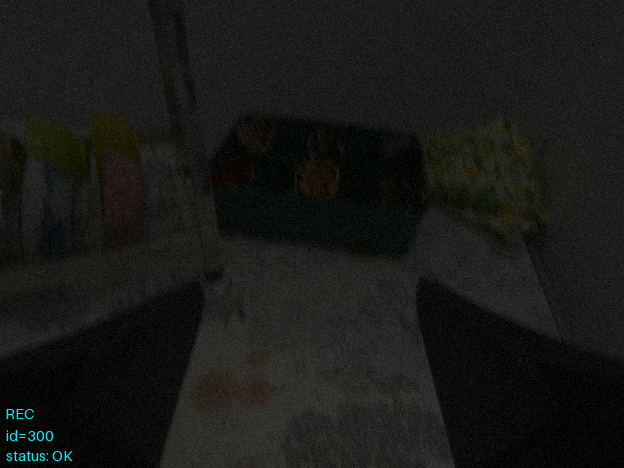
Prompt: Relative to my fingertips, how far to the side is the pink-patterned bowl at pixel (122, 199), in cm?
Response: Close to 19.9 cm left.

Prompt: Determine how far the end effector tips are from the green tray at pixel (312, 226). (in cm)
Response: 36.3 cm from the fingertips.

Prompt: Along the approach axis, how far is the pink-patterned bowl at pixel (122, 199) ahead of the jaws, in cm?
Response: The pink-patterned bowl at pixel (122, 199): 20.5 cm.

